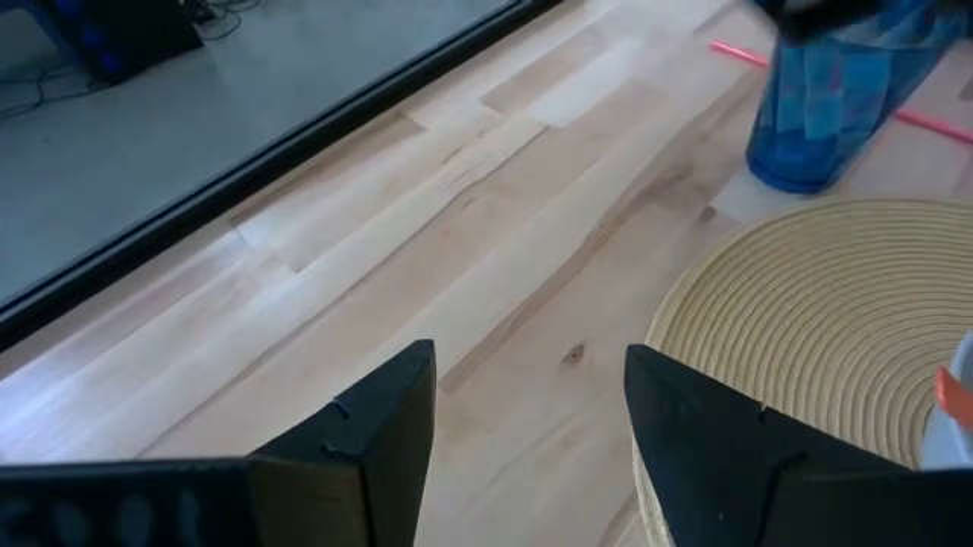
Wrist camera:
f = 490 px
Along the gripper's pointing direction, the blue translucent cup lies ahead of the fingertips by 200 mm.
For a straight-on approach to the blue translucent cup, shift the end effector 188 mm right and 68 mm up.
